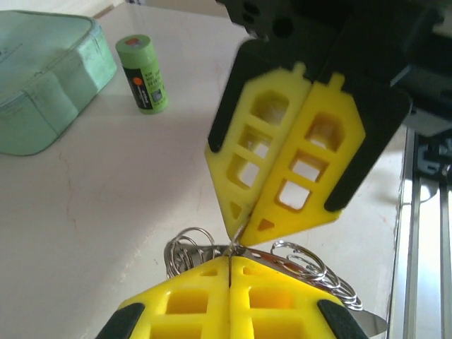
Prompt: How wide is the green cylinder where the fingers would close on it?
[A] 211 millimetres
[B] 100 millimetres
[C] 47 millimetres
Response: C

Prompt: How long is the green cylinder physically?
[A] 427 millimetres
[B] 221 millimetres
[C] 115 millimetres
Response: C

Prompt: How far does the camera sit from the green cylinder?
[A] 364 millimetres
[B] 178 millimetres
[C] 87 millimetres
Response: A

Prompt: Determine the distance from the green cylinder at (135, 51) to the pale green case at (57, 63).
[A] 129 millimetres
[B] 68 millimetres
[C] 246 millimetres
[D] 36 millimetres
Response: A

